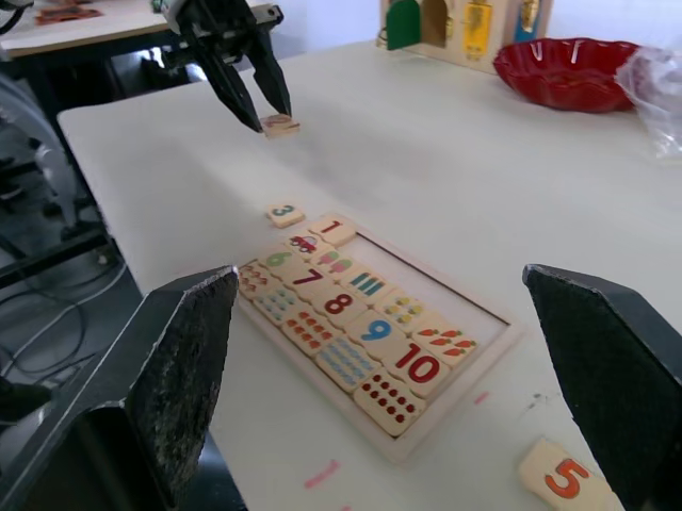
The z-distance from the camera to the point at (313,184) is 43.4 centimeters.
From where the picture was taken, the point at (564,467) is about 20.2 centimeters away.
From the viewpoint of this photo, the point at (224,18) is 33.7 centimeters away.
The z-distance from the camera to the point at (297,471) is 21.0 centimeters.
From the point at (297,471) to the point at (572,379) it is 16.9 centimeters.
Of the point at (572,379) and the point at (274,455), the more distant from the viewpoint is the point at (274,455).
Relative to the camera, the point at (454,439) sits at a depth of 21.7 centimeters.
Straight-line distance, the point at (224,18) to the point at (454,439): 35.1 centimeters.
